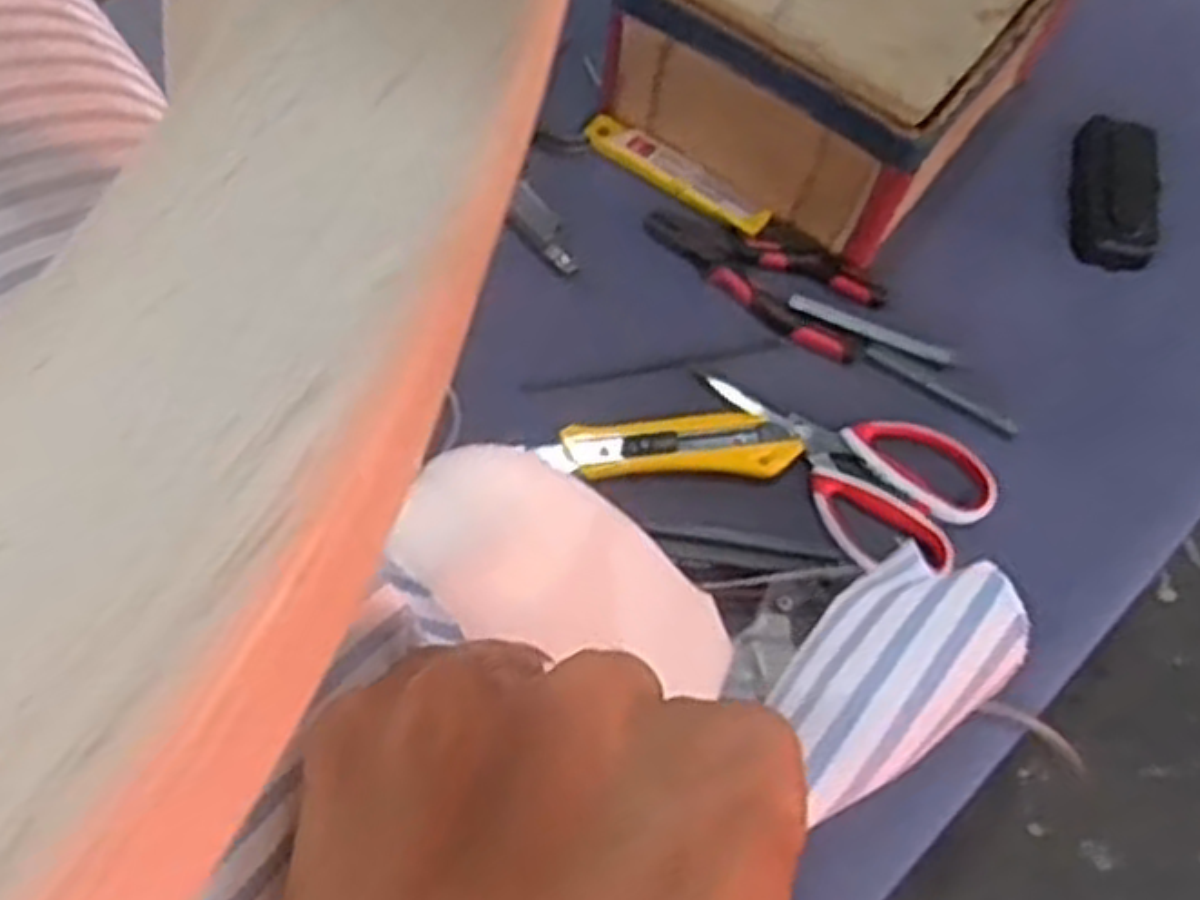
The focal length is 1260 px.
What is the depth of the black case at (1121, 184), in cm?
83.8
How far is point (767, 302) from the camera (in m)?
0.797
